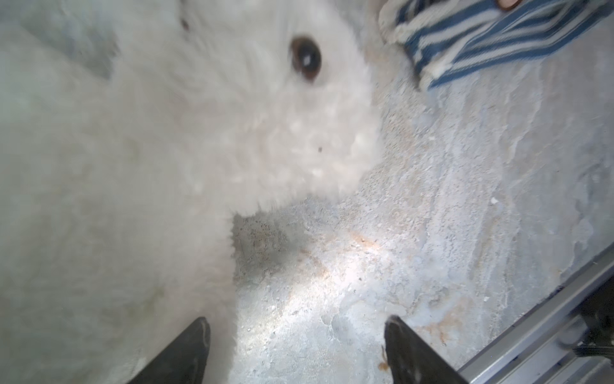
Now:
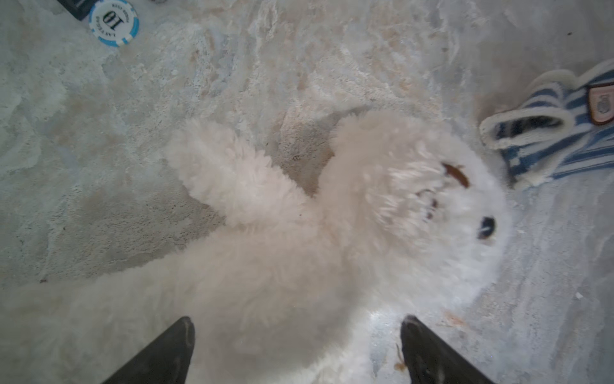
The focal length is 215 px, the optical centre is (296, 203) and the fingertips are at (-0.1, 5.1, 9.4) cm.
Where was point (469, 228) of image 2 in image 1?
[265, 51]
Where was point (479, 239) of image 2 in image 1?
[299, 76]
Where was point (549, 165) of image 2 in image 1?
[450, 51]
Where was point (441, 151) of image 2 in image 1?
out of view
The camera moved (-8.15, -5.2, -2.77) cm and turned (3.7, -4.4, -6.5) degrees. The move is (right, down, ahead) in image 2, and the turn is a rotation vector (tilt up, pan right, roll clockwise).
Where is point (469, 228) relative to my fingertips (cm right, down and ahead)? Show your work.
Same point in image 1: (265, 51)
Lens distortion: small
With the camera's turn undone = (265, 51) rotated by (-3.7, 4.4, 6.5) degrees = (298, 70)
Parallax in x = 298 - 469 = -171 px
Pixels from centre = 298 - 296 = 2 px
Depth = (focal length × move right - pixels from centre × move ahead) / parallax = (215 × (-8.15) - 2 × (-2.77)) / (-171) = (-1752.25 - (-5.54)) / (-171) = -1746.71 / (-171) = 10.2 cm
Right of the camera = (x - centre x) × depth / focal length = (469 - 296) × 10.2 / 215 = 8.2 cm
Down from the camera = (y - centre y) × depth / focal length = (228 - 203) × 10.2 / 215 = 1.2 cm
Offset = (right, down, depth) - fingertips = (8.2, 1.2, 10.2) - (-0.1, 5.1, 9.4) = (8.3, -3.9, 0.8) cm
Would the fingertips close on that exact spot? no
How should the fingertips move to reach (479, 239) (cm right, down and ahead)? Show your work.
Same point in image 1: (299, 76)
Lens distortion: small
With the camera's turn undone = (299, 76) rotated by (-3.7, 4.4, 6.5) degrees = (328, 95)
Parallax in x = 328 - 479 = -151 px
Pixels from centre = 328 - 296 = 32 px
Depth = (focal length × move right - pixels from centre × move ahead) / parallax = (215 × (-8.15) - 32 × (-2.77)) / (-151) = (-1752.25 - (-88.64)) / (-151) = -1663.61 / (-151) = 11.0 cm
Right of the camera = (x - centre x) × depth / focal length = (479 - 296) × 11.0 / 215 = 9.4 cm
Down from the camera = (y - centre y) × depth / focal length = (239 - 203) × 11.0 / 215 = 1.8 cm
Offset = (right, down, depth) - fingertips = (9.4, 1.8, 11.0) - (-0.1, 5.1, 9.4) = (9.5, -3.3, 1.6) cm
Would the fingertips close on that exact spot? no
